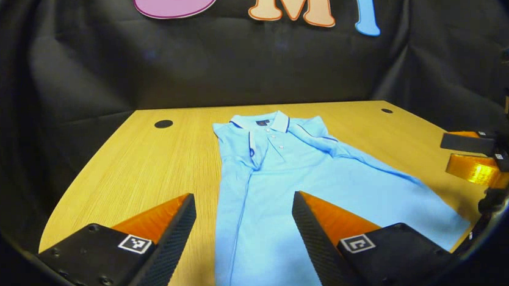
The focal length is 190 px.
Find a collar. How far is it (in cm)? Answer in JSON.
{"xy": [279, 119], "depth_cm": 55.0}
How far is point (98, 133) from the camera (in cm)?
53.8
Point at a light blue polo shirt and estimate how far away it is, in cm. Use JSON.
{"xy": [284, 157], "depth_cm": 37.4}
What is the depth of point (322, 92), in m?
0.698
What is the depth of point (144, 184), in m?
0.272
